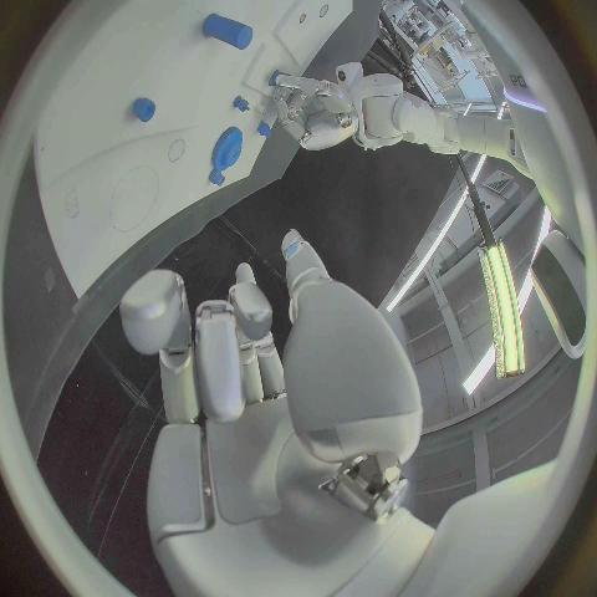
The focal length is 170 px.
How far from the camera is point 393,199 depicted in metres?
0.989

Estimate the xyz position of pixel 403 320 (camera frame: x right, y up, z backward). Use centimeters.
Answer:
(210.6, -33.2, -275.4)

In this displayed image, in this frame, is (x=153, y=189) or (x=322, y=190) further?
(x=322, y=190)

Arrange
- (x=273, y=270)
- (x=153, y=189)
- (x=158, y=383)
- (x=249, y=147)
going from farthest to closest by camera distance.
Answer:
(x=273, y=270)
(x=158, y=383)
(x=249, y=147)
(x=153, y=189)

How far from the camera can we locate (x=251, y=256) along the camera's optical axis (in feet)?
3.238

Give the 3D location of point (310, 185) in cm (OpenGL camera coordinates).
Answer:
(11.3, 56.2, -95.4)

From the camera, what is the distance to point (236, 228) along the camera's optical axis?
1.009 meters

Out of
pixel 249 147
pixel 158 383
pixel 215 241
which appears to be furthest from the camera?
pixel 215 241

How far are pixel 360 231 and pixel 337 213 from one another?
0.645 feet

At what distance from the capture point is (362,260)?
1.156 meters

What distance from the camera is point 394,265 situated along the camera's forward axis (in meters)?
1.178

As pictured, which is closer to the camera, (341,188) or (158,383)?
(158,383)

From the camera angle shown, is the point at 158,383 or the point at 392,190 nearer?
the point at 158,383

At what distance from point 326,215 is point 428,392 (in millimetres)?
2607

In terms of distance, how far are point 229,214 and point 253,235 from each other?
0.188 meters

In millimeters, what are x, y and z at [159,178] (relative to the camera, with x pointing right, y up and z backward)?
(-148, 107, -134)

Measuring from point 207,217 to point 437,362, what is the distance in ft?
10.128

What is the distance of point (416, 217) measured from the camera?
1035 millimetres

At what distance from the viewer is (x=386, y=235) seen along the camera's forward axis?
42.89 inches

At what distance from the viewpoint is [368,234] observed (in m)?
1.085

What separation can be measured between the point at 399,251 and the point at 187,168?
1.386m

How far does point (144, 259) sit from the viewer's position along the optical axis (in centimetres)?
19.3

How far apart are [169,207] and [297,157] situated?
0.928 meters
